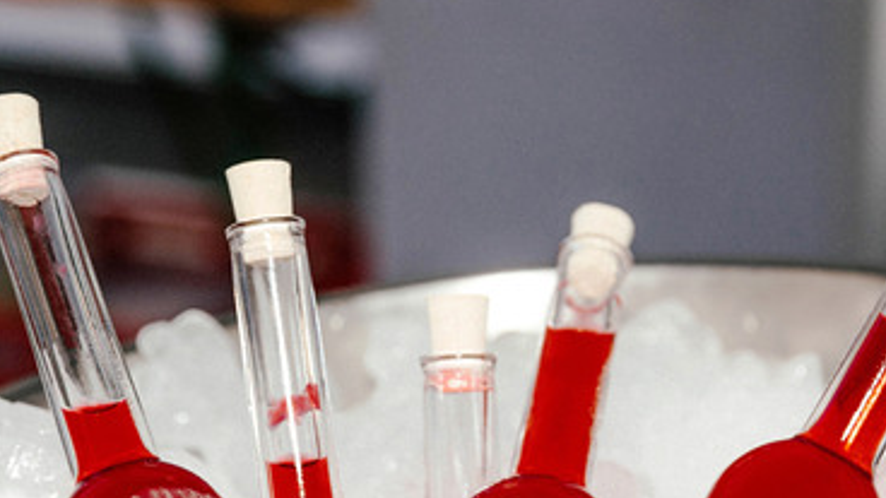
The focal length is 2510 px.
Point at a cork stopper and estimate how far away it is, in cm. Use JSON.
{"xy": [13, 138], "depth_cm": 69.8}
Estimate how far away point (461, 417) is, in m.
0.732
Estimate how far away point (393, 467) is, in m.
0.808
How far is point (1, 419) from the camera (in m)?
0.756
